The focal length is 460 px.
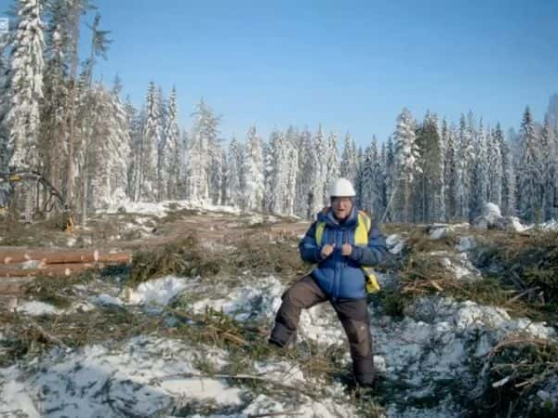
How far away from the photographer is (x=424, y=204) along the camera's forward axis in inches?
2192

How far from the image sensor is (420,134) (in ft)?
170

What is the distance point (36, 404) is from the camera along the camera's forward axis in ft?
14.9

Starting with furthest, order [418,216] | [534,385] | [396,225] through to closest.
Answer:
[418,216] → [396,225] → [534,385]

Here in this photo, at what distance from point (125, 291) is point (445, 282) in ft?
18.0

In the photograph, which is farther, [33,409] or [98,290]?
[98,290]

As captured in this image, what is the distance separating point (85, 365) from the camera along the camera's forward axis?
4.95m

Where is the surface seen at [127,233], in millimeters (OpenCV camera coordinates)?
(-6742, 1107, 21192)

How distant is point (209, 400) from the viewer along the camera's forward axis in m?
4.37

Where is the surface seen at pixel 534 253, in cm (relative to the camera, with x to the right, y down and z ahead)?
(457, 79, 795)

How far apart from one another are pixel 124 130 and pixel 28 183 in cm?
2808

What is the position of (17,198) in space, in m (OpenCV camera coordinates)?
(-15.11, -0.62, 27.84)

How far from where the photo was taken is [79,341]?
5.39 meters

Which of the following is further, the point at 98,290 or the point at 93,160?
the point at 93,160

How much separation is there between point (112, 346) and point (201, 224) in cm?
2472

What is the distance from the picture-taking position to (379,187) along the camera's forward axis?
6544 centimetres

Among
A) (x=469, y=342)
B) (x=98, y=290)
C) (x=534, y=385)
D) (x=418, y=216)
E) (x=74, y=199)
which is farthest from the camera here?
(x=418, y=216)

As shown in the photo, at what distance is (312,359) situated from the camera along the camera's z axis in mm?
5182

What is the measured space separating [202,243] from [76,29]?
65.0 feet

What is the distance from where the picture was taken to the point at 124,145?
2084 inches

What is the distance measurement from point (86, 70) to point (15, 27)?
5866mm

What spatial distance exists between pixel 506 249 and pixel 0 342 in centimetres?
824

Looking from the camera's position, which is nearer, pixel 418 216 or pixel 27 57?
pixel 27 57
